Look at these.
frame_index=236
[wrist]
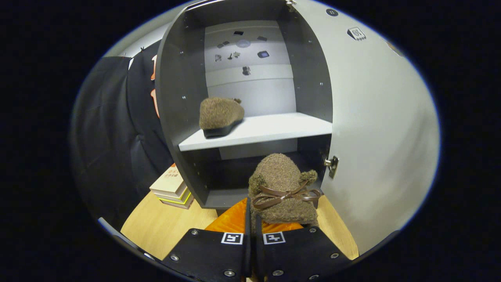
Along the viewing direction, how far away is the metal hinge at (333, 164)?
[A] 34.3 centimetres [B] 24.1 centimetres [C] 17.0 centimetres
[B]
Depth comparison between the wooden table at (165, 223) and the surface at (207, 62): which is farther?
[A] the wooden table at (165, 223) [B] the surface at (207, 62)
[B]
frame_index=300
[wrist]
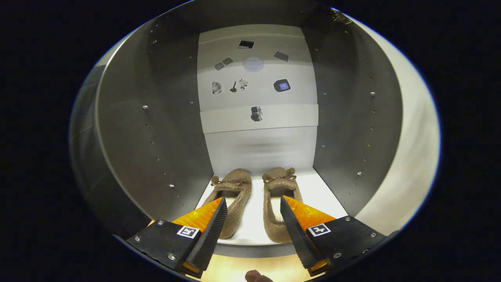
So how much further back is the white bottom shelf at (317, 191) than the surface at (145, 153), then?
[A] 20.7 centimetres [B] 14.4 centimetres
[B]
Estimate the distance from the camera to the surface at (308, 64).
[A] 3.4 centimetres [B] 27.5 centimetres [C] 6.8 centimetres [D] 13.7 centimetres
[B]
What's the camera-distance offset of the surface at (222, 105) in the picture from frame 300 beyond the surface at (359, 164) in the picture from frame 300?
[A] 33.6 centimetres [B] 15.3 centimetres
[B]
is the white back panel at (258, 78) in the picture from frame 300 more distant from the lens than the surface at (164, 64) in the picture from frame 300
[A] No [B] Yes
[B]
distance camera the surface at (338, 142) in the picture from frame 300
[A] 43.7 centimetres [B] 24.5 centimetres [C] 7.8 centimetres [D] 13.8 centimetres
[B]
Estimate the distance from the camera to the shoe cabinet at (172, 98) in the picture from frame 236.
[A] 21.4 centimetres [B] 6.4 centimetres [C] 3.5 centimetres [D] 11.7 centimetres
[A]
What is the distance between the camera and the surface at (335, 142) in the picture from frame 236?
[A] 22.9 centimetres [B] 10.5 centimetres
[A]
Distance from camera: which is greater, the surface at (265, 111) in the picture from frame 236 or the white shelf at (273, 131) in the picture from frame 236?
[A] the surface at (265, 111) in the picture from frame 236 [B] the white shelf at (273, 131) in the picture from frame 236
[A]
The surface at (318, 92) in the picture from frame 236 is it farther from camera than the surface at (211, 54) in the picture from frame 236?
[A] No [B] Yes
[A]
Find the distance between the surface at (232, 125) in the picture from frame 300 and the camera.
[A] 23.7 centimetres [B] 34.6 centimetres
[B]
